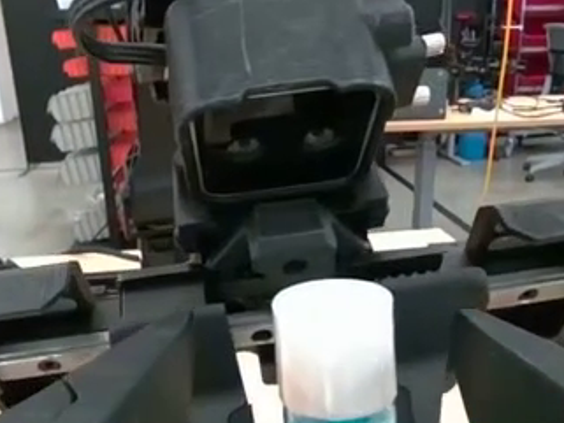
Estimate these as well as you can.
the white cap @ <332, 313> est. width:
2.1 cm
